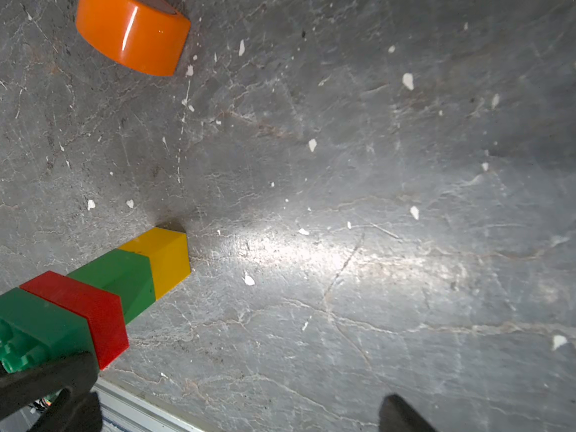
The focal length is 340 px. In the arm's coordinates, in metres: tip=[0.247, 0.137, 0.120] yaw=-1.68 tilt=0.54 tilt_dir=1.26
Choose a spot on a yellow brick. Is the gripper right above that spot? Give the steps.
Yellow brick: at (163, 245)
Where the gripper would land: (348, 250)
Gap right in the image ≈ -0.120 m
Gap up in the image ≈ -0.018 m
Image right, in the arm's axes = (cos(yaw), sin(yaw)) = (cos(-1.68), sin(-1.68)) = (-0.109, -0.994)
Image up, in the arm's axes = (-sin(yaw), cos(yaw)) = (0.994, -0.109)
Move = gap right × image right + gap up × image up = -0.120 × (-0.109, -0.994) + (-0.018) × (0.994, -0.109) = (-0.005, 0.121) m
Target = tip + move = (0.247, 0.137) + (-0.005, 0.121) = (0.242, 0.258) m
Distance to move = √((-0.005)² + 0.121²) = 0.121 m
Lined up (within 0.02 m)? 0.121 ≥ 0.02, so no
